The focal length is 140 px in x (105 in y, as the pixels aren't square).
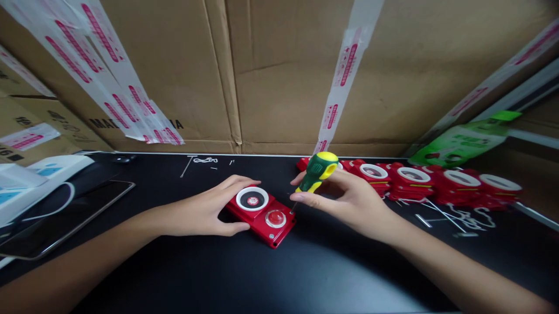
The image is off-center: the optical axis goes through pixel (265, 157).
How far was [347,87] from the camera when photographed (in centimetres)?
30.1

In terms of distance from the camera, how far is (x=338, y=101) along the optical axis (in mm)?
328

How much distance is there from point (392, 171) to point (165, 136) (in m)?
0.597

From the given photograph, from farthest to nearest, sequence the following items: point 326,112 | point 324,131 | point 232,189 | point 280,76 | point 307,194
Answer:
point 324,131, point 326,112, point 280,76, point 232,189, point 307,194

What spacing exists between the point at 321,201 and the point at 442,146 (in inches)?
18.44

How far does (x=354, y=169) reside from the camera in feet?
1.064

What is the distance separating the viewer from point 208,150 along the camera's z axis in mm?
434

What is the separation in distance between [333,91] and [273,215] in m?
0.361

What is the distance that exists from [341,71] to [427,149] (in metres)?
0.388

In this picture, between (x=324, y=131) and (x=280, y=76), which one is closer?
(x=280, y=76)

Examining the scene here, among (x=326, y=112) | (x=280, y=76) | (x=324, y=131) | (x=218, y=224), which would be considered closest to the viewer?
(x=218, y=224)

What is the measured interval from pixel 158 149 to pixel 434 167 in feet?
2.504

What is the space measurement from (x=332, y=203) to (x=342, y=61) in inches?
13.48

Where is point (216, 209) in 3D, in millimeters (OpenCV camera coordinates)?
(-73, 103, 203)

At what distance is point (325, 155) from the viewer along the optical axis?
0.145 m

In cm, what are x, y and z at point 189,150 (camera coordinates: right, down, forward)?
(-24.1, -2.7, 42.9)

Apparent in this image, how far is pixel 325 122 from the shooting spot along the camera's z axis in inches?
14.54

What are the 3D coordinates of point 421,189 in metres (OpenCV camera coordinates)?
(0.331, 0.093, 0.290)

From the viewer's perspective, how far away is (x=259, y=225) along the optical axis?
0.694 feet

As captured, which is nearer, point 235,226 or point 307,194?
point 307,194

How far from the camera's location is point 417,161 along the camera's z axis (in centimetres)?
41.9

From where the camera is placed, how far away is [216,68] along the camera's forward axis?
0.882 feet

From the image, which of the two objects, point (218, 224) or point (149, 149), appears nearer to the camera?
point (218, 224)
